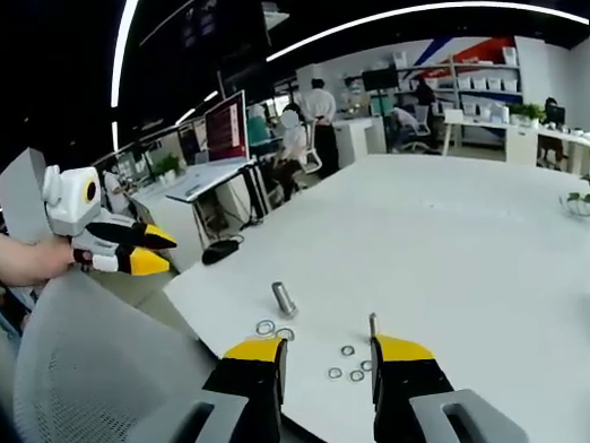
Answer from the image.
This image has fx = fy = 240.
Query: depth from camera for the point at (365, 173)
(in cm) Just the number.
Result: 95.9
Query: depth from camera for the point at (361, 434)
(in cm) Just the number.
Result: 17.3
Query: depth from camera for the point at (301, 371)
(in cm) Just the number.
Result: 27.5
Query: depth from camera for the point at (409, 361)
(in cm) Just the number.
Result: 7.4
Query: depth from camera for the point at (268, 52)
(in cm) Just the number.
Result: 431.9
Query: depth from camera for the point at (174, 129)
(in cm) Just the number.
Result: 453.1
